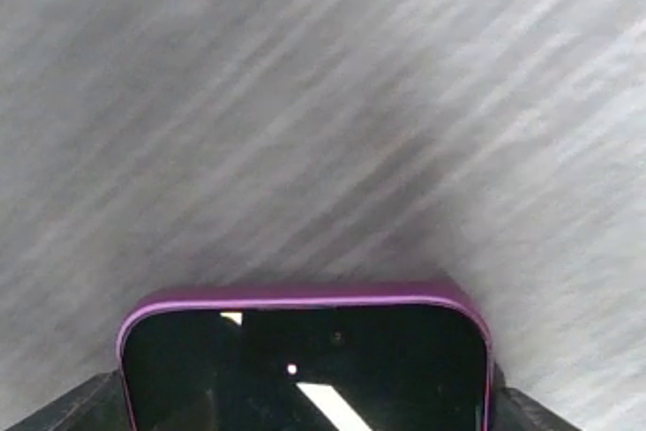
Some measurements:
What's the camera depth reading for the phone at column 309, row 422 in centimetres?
15 cm

